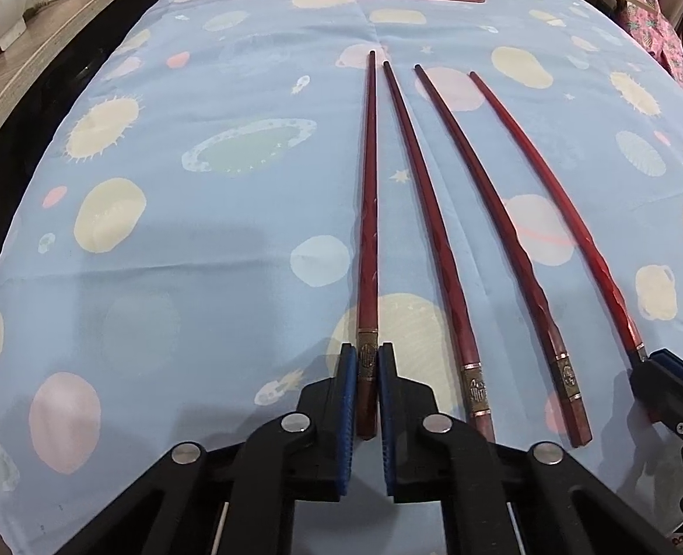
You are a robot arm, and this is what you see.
does pixel (x=338, y=241) sit closer to the lens than pixel (x=523, y=410) does
(A) Yes
(B) No
B
does pixel (x=364, y=95) sit closer to the lens than pixel (x=289, y=389) does
(A) Yes
(B) No
B
does pixel (x=177, y=408) sit closer to the lens than pixel (x=423, y=160) does
(A) Yes
(B) No
A
For this image, determine the depth of pixel (x=592, y=94).
(A) 3.1in
(B) 1.9in
(C) 8.3in
(D) 5.1in
C
what is distance between pixel (x=592, y=94) and pixel (x=523, y=410)
(A) 17.4in
(B) 10.2in
B
Calculate the distance from pixel (x=423, y=160) to pixel (x=364, y=95).
(A) 1.2in
(B) 2.5in
B
